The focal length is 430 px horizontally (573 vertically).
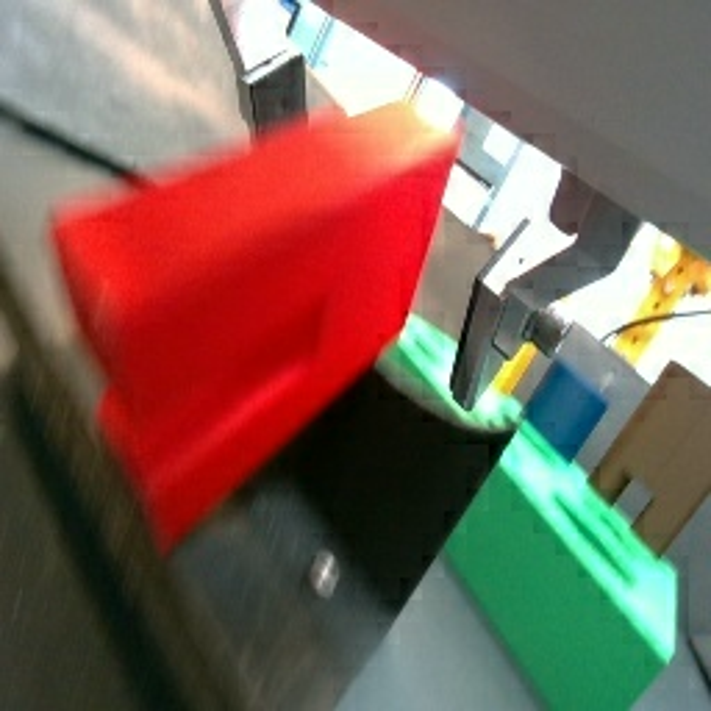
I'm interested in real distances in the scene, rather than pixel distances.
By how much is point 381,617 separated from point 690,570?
0.470 meters

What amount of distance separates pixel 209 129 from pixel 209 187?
345 millimetres

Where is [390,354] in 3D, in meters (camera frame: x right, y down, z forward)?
(0.026, -0.001, 0.262)

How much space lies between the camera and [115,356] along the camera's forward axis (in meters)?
0.070

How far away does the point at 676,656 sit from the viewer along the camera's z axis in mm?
374

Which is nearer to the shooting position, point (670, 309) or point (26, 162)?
point (26, 162)

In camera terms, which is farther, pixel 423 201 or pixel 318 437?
pixel 318 437

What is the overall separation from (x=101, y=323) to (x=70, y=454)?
0.068 metres

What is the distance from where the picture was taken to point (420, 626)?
172 mm

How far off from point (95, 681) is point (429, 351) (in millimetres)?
250

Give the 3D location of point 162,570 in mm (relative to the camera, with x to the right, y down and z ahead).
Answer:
(-46, 40, 106)

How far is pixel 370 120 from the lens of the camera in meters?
0.118

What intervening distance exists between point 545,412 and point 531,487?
17.2cm

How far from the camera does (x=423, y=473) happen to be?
14.8 centimetres

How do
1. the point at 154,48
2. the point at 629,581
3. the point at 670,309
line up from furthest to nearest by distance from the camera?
the point at 670,309 > the point at 154,48 > the point at 629,581

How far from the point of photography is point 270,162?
96 mm

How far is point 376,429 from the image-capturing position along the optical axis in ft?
0.511

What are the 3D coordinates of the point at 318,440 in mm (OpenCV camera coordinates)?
(-11, 24, 166)

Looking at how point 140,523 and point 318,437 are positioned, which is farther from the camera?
point 318,437

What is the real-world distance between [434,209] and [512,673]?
0.158 meters

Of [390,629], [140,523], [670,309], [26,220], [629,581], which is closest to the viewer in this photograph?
[140,523]

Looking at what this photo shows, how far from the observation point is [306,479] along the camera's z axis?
0.550 ft

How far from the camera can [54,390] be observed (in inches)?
5.01
